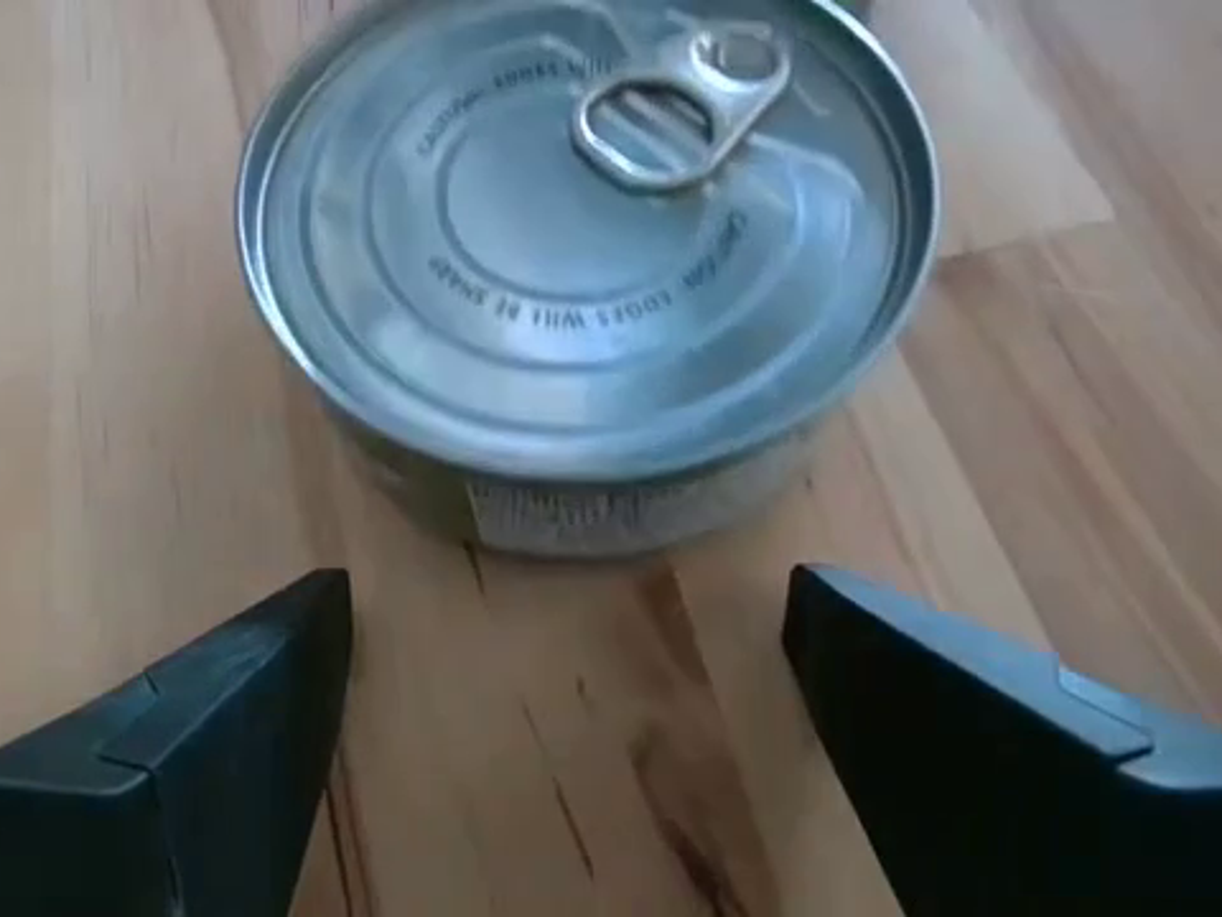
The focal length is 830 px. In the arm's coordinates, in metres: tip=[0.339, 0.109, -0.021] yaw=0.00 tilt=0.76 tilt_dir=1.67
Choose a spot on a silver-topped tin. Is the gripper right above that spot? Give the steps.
Silver-topped tin: pixel (591, 266)
Spot straight below the gripper: (585, 601)
Offset right in the picture: about 0.001 m
Offset up in the picture: about 0.025 m
Picture right, in the arm's axes = (cos(yaw), sin(yaw)) = (cos(0.00), sin(0.00)) = (1.000, 0.000)
Picture up, in the arm's axes = (-sin(yaw), cos(yaw)) = (0.000, 1.000)
Move = offset right * picture right + offset up * picture up = 0.001 * (1.000, 0.000) + 0.025 * (0.000, 1.000) = (0.001, 0.025) m
New position = tip + move = (0.339, 0.109) + (0.001, 0.025) = (0.340, 0.134) m
Distance to move = sqrt(0.001^2 + 0.025^2) = 0.025 m
Lined up (within 0.02 m)? 0.025 >= 0.02, so no
